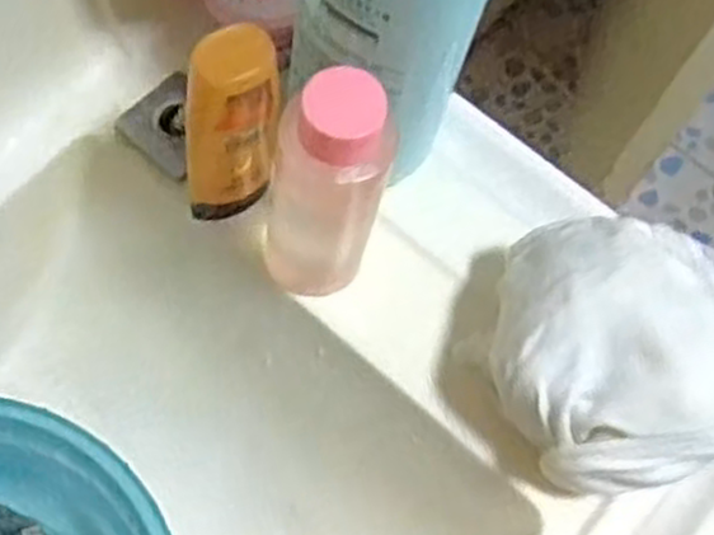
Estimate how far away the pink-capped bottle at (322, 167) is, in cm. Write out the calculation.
Edge pixels: (348, 65), (313, 296)
Actual span ≈ 11.1 cm
Span in pixels = √((348 − 313)² + (296 − 65)²) = 234 px
Focal length ≈ 980 px
Distance from the camera = focal length × actual span ÷ span in pixels = 980 × 11.1 ÷ 234 = 46.5 cm
